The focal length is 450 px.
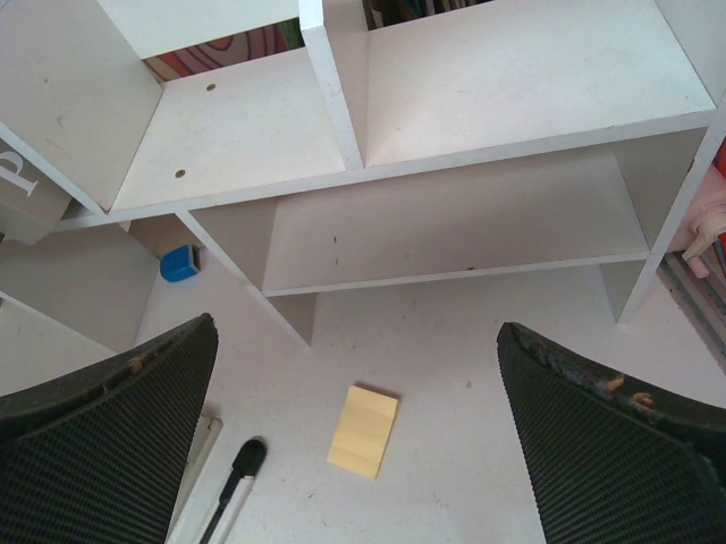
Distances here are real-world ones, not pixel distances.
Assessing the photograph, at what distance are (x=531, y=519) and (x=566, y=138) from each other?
0.30 meters

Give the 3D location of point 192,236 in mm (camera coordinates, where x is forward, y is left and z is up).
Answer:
(628, 238, 57)

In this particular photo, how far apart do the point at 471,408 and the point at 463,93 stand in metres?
0.28

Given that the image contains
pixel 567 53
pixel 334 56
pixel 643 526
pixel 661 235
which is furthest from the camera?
pixel 661 235

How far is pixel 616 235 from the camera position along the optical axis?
33.9cm

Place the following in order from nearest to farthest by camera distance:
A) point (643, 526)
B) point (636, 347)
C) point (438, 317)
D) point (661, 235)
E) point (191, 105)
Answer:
point (643, 526) < point (661, 235) < point (191, 105) < point (636, 347) < point (438, 317)

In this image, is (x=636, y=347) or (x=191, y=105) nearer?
(x=191, y=105)

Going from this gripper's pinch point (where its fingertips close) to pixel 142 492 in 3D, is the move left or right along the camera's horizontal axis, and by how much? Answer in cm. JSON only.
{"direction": "left", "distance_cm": 4.8}

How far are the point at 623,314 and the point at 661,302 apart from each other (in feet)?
0.16

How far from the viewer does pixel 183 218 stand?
12.36 inches

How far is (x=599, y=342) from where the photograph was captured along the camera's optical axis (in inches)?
16.49

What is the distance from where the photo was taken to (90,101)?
0.30 meters

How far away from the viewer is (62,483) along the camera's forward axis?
0.243 feet

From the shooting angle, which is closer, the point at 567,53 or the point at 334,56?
the point at 334,56

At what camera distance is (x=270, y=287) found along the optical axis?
400mm

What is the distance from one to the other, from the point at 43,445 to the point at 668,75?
1.005ft

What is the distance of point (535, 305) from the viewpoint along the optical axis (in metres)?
0.46

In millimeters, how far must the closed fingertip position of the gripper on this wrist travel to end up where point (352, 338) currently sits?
345

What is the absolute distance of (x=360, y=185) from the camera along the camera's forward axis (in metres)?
0.43

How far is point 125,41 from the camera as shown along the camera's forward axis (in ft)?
1.12

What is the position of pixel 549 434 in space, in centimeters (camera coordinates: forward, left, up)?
(11.0, -4.6, -3.9)

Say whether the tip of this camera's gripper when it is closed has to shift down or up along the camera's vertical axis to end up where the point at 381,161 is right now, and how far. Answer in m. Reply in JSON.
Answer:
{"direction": "up", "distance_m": 0.085}

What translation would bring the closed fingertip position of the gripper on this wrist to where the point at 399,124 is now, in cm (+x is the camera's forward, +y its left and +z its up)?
(12.7, -2.5, 11.2)

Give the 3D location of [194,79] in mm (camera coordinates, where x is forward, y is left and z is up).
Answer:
(375, 141, 166)

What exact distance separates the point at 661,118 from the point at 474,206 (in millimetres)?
169

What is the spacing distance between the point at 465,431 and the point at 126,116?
0.39m

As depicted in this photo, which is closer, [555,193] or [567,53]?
[567,53]
